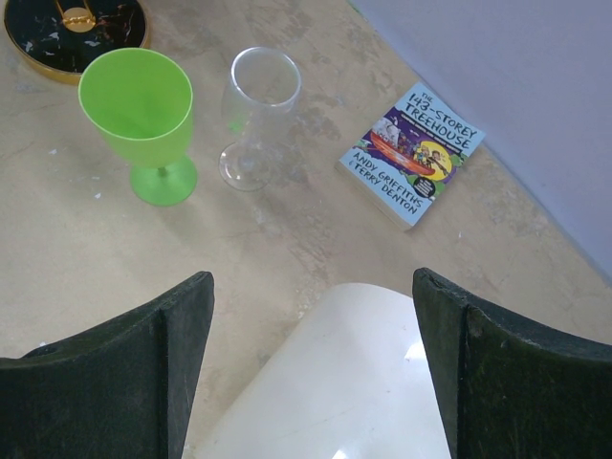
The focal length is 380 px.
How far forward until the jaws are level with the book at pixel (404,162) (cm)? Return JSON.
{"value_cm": 32}
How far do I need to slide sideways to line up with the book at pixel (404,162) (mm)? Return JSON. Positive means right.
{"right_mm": 129}
